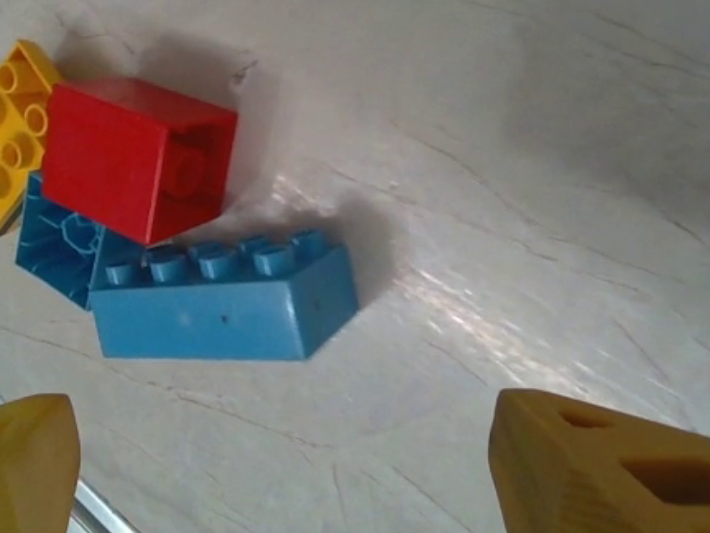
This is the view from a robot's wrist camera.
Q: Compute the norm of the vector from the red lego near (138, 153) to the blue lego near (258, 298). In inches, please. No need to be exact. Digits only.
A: 2
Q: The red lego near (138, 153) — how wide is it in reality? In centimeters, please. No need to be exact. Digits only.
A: 5
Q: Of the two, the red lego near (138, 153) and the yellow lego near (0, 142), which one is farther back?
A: yellow lego
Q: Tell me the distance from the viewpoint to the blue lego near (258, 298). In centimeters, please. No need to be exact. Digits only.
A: 15
